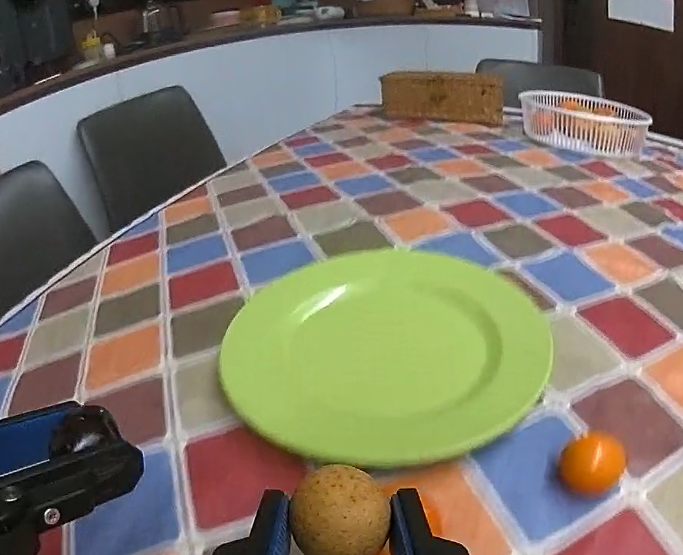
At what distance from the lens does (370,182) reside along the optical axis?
629 millimetres

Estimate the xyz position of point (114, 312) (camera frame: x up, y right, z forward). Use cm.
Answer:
(-2.6, -21.4, 41.5)

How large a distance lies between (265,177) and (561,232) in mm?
428

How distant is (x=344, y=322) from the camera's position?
1.147 ft

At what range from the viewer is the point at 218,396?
30.1 centimetres

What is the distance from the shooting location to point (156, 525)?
0.216 m

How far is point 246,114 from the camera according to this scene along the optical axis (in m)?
1.545

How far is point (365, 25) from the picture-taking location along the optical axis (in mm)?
1895

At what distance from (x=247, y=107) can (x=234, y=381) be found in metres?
1.440

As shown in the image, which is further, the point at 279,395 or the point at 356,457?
the point at 279,395

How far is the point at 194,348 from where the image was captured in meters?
0.352

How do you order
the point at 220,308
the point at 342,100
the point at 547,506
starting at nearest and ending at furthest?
the point at 547,506 → the point at 220,308 → the point at 342,100

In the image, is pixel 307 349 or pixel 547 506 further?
pixel 307 349

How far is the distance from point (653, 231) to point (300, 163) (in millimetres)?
520

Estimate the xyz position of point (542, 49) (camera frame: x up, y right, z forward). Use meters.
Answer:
(0.988, 0.815, 1.707)

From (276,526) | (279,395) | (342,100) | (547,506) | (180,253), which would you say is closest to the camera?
(276,526)

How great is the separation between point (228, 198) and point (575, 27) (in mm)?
2089

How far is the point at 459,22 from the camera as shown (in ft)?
5.701

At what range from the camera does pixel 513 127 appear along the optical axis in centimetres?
90.0

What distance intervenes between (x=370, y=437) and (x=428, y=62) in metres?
1.954

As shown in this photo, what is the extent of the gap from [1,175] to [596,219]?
101.4cm

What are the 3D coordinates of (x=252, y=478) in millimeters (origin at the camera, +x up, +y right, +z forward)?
(-108, -49, 240)

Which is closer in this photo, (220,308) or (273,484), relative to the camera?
(273,484)
